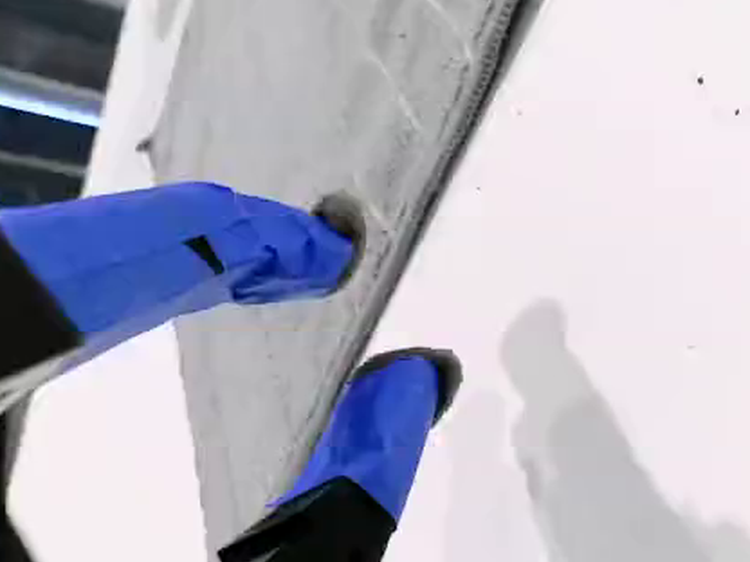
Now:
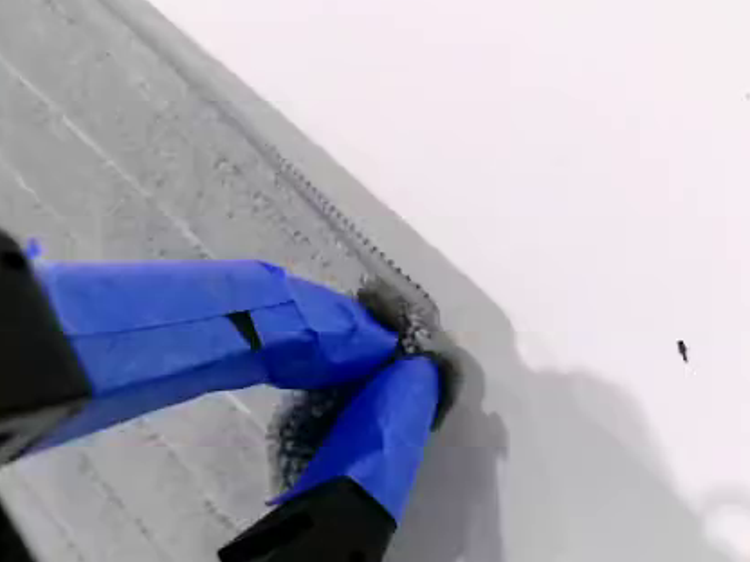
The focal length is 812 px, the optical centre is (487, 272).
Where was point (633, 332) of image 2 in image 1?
out of view
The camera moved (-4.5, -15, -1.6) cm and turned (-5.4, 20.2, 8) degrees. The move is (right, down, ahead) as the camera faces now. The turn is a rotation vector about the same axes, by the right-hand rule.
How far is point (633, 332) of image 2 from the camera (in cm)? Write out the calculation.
Same point in image 1: out of view, so can't triangulate
Depth by eye ≈ 13.8 cm
